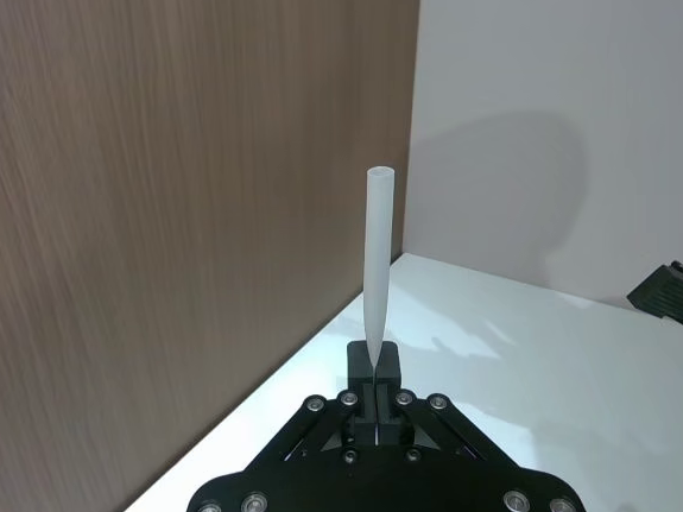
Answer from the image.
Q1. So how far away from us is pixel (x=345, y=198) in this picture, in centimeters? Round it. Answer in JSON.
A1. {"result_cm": 60}

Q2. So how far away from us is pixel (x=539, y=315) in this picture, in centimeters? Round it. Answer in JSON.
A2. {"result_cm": 66}

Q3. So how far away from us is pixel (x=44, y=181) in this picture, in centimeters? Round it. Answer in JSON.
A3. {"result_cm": 27}

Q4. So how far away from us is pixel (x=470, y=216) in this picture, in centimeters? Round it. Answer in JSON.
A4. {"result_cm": 74}

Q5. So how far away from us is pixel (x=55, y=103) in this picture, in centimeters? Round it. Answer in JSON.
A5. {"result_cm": 26}

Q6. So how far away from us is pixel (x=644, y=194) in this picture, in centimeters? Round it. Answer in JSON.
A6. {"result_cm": 61}

